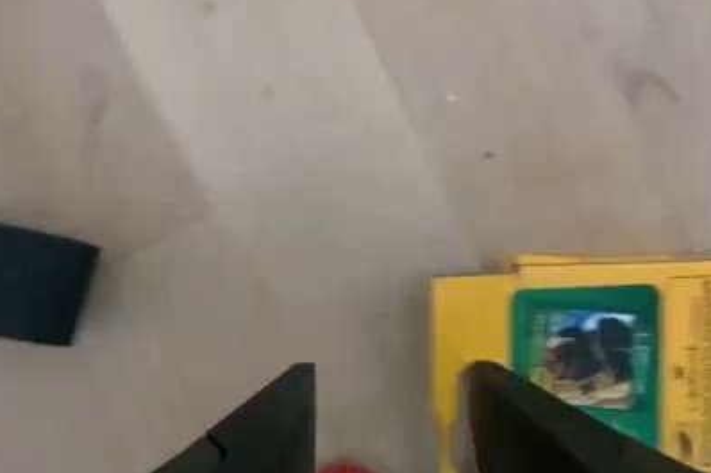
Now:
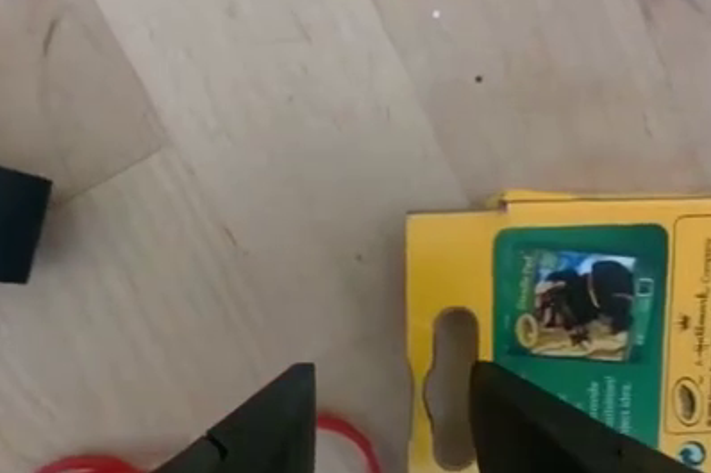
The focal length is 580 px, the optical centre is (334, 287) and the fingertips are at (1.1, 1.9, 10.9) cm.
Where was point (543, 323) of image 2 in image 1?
[556, 376]
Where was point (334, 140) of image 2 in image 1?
[360, 210]
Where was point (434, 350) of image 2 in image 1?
[459, 403]
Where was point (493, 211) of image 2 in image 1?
[508, 274]
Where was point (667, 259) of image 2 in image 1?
[660, 316]
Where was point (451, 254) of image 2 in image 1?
[472, 313]
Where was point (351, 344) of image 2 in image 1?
[377, 398]
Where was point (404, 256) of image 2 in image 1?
[429, 315]
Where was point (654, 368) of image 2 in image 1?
[653, 414]
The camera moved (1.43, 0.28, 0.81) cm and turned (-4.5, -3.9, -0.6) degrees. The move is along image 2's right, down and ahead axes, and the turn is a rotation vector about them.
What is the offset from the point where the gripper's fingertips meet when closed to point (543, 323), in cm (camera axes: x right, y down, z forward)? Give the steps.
Match in image 1: (556, 376)
Lens distortion: small
Corrected for the turn = (556, 376) rotated by (4.5, 3.9, 0.6) degrees = (600, 334)
Shift in x = 600 − 543 = 57 px
Pixels from centre = 600 − 334 = 266 px
Depth = (focal length × move right − pixels from centre × move ahead) / shift = (580 × 1.43 − 266 × 0.81) / 57 = (829.4 − 215.46) / 57 = 613.94 / 57 = 10.8 cm
Right of the camera = (x − centre x) × depth / focal length = (543 − 334) × 10.8 / 580 = 3.9 cm
Down from the camera = (y − centre y) × depth / focal length = (323 − 287) × 10.8 / 580 = 0.7 cm
Offset = (right, down, depth) − fingertips = (3.9, 0.7, 10.8) − (1.1, 1.9, 10.9) = (2.8, -1.2, -0.1) cm
Is that point where the fingertips would close? maybe
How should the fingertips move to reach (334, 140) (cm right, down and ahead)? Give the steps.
Match in image 1: (360, 210)
Lens distortion: small
Corrected for the turn = (360, 210) rotated by (4.5, 3.9, 0.6) degrees = (401, 163)
Shift in x = 401 − 334 = 67 px
Pixels from centre = 401 − 334 = 67 px
Depth = (focal length × move right − pixels from centre × move ahead) / shift = (580 × 1.43 − 67 × 0.81) / 67 = (829.4 − 54.27) / 67 = 775.13 / 67 = 11.6 cm
Right of the camera = (x − centre x) × depth / focal length = (334 − 334) × 11.6 / 580 = 0.0 cm
Down from the camera = (y − centre y) × depth / focal length = (140 − 287) × 11.6 / 580 = -2.9 cm
Offset = (right, down, depth) − fingertips = (0.0, -2.9, 11.6) − (1.1, 1.9, 10.9) = (-1.1, -4.8, 0.7) cm
Is that point where the fingertips would close? no
